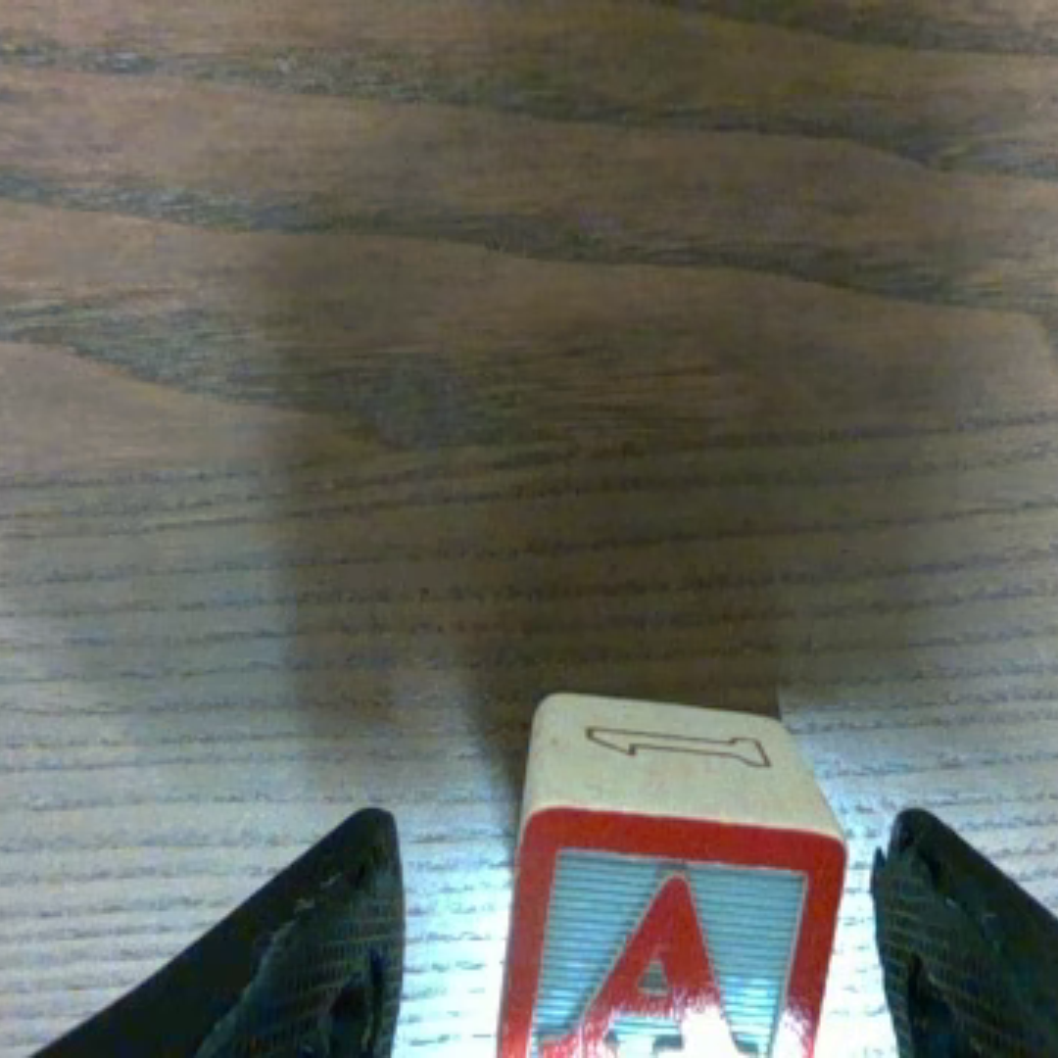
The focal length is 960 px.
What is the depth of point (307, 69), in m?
0.10
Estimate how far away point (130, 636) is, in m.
0.11
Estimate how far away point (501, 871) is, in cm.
11.5
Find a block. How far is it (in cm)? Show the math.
Location: (680, 856)
Edges: (515, 873), (836, 906)
Size in pixels = √((836 - 515)² + (906 - 873)²) = 323 px
True size ≈ 2.9 cm
Distance from the camera = focal length · true size / size in pixels = 960 · 2.9 / 323 = 8.6 cm
